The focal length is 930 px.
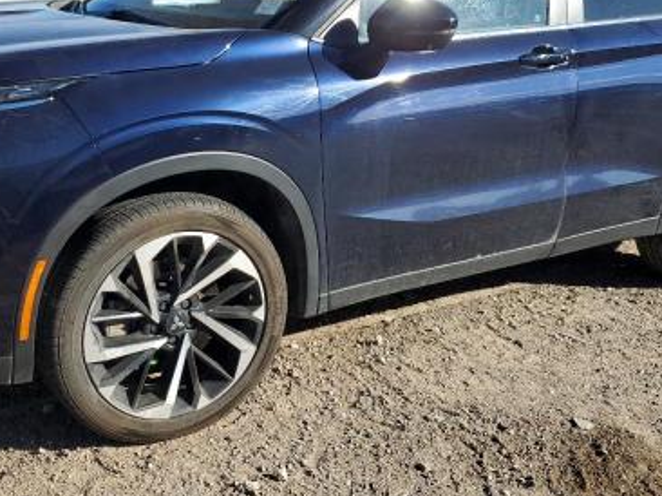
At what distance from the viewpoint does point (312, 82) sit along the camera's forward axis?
3.18 m

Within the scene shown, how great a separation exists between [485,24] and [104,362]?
196cm

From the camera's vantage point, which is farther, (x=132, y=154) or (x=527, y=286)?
(x=527, y=286)

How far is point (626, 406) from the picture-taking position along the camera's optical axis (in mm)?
3598

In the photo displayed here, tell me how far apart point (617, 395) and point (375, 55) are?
5.29ft

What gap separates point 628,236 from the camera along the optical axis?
4410 millimetres

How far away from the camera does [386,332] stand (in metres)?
4.10

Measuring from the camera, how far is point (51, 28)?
10.8 ft

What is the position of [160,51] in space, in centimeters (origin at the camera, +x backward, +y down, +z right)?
(-298, -64, -56)

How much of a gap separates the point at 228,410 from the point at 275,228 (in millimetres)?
651

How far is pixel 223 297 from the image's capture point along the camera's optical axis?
3147mm

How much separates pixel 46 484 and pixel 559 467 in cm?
165

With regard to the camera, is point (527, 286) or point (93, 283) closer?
point (93, 283)

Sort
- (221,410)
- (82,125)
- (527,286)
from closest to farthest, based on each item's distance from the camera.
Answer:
(82,125) → (221,410) → (527,286)

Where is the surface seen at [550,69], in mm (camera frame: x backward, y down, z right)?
(-3795, -727, 894)

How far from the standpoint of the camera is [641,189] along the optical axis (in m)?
4.33

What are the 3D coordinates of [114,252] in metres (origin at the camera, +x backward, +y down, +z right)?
(-2.86, 0.01, -0.67)

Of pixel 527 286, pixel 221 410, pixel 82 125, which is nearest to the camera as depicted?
pixel 82 125

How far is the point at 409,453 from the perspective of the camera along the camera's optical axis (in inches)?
125

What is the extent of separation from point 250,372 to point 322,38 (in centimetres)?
120

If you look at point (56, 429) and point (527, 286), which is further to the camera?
point (527, 286)

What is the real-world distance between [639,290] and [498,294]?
2.51 feet

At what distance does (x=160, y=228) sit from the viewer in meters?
2.93
